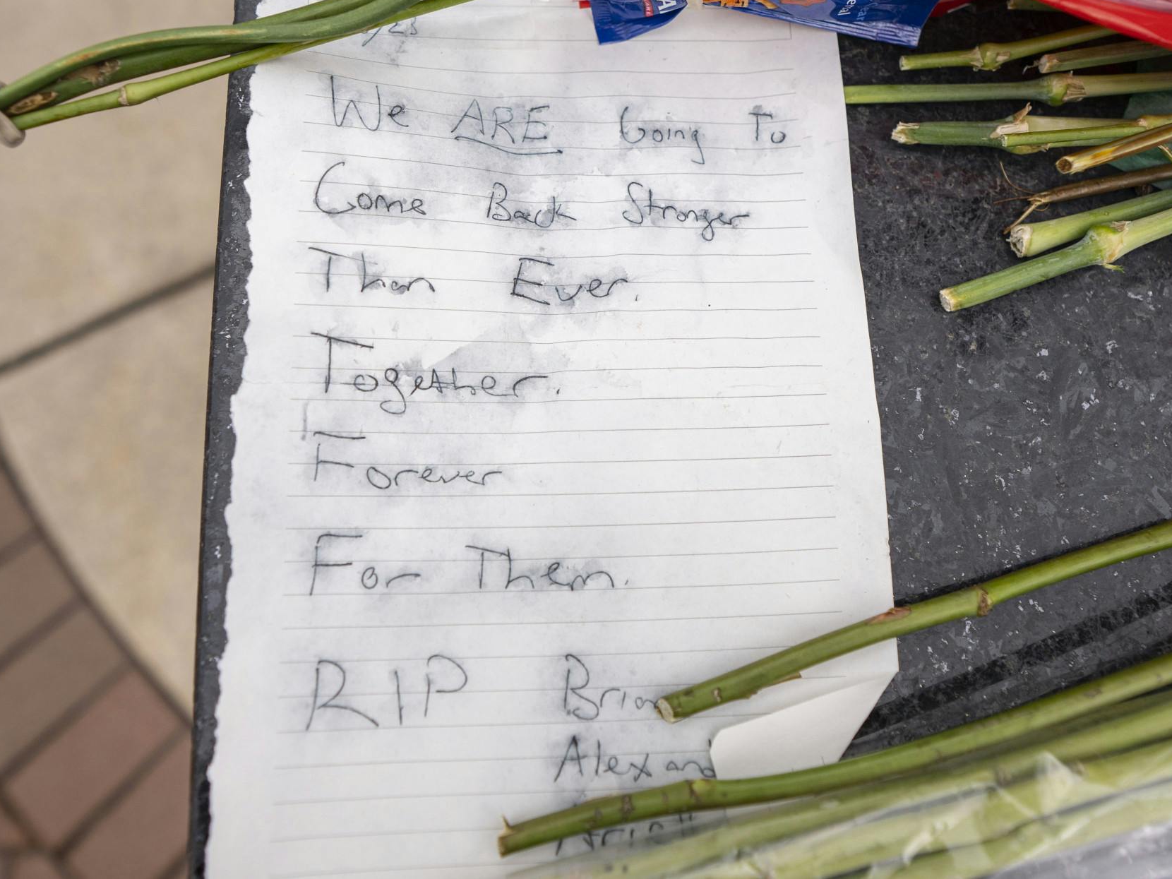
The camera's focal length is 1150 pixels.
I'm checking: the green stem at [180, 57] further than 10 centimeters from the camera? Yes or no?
yes
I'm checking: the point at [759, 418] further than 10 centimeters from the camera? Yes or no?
yes
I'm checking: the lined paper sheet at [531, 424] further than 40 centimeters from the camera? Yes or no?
no
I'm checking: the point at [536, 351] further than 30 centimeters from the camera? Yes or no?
no
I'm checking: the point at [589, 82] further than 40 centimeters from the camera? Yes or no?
no
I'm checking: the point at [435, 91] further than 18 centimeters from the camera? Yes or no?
yes
